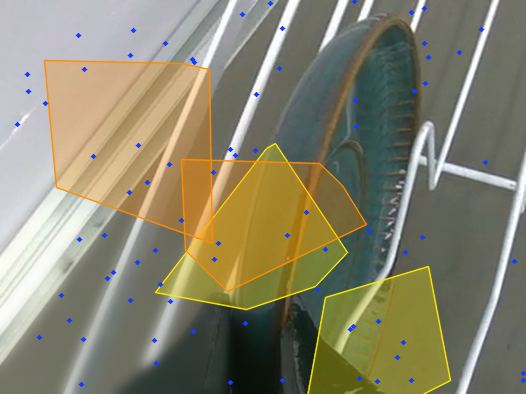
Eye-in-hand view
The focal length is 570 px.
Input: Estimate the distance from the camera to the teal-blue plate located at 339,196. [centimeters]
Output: 18.3
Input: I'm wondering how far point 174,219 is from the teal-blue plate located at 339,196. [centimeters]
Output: 10.6
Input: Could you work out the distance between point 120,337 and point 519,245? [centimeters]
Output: 17.5
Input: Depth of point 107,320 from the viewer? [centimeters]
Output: 25.5
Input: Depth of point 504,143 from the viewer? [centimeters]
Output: 24.8
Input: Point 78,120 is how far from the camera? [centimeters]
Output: 30.8
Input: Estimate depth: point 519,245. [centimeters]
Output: 23.4
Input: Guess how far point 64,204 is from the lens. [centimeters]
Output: 30.0
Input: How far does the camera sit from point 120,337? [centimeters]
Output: 25.1
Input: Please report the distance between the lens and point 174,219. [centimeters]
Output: 26.6
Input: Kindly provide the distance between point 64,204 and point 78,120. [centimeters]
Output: 4.6
